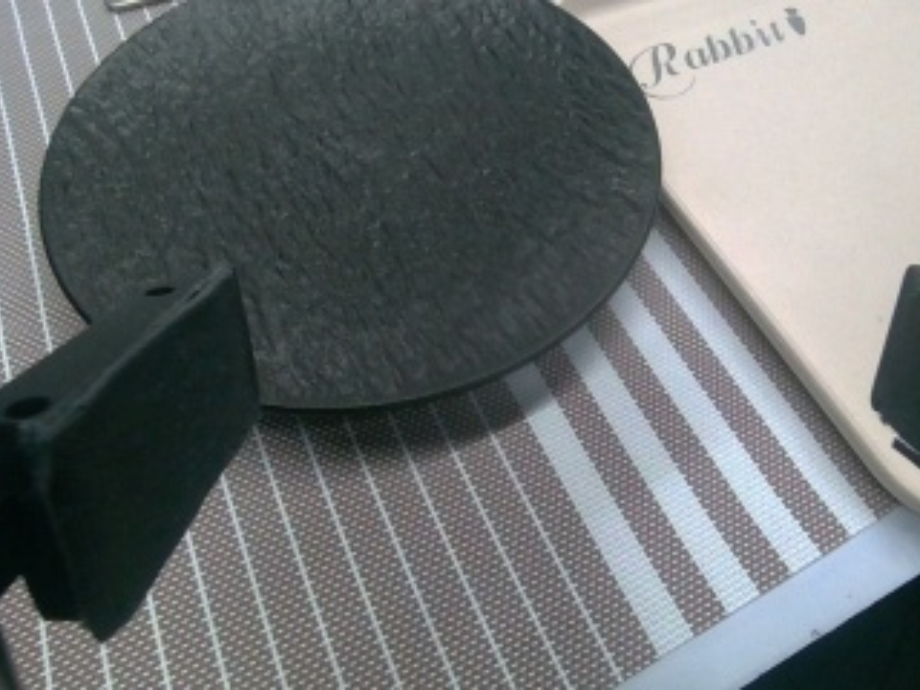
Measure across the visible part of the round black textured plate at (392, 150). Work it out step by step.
Actual size ≈ 19.8 cm
Edges: (41, 204), (656, 204)
Apparent size = 656 - 41 = 615 px
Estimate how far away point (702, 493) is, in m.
0.185
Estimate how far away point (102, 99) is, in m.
0.221
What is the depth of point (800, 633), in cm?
16.8
